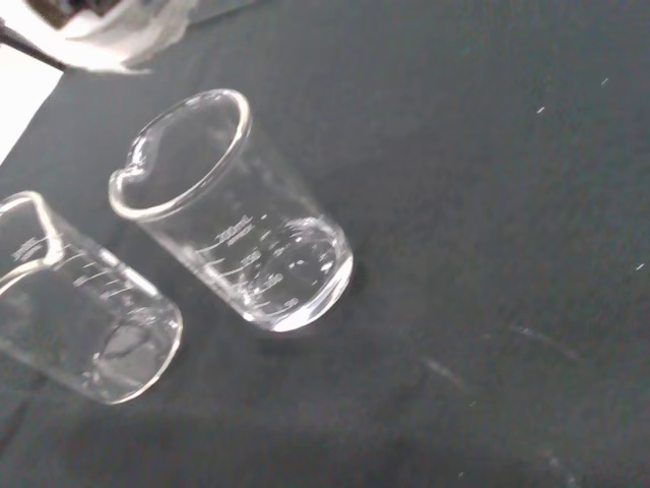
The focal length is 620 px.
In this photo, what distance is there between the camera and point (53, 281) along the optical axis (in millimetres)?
267

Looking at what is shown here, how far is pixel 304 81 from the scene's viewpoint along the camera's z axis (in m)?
0.416

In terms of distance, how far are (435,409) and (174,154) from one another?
0.508ft

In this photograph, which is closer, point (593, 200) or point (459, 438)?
point (459, 438)

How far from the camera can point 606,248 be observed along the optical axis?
0.239 meters

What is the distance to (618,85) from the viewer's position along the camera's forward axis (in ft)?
0.935

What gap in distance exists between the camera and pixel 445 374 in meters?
0.240

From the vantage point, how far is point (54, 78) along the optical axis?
0.664 m

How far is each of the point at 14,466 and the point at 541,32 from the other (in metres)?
0.361

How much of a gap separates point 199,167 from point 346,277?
8.4cm

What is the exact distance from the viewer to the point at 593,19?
12.51 inches

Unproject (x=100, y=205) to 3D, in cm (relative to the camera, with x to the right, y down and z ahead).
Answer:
(-16.5, -2.8, 45.2)

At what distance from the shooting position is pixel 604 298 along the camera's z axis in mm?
228

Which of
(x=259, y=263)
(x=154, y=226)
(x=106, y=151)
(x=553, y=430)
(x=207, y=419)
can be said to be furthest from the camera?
(x=106, y=151)

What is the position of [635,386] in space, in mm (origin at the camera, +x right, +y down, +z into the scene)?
(100, 47, 205)

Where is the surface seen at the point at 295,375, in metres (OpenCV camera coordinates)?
(-0.015, 0.058, 0.276)

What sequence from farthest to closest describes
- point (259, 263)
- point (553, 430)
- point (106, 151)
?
1. point (106, 151)
2. point (259, 263)
3. point (553, 430)

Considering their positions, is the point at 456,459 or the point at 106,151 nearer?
the point at 456,459

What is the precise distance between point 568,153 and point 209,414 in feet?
0.654

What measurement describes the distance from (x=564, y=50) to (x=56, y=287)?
26.7 centimetres

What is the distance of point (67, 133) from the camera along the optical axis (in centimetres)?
55.7

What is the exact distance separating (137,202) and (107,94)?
353 millimetres

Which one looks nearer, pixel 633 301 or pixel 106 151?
pixel 633 301
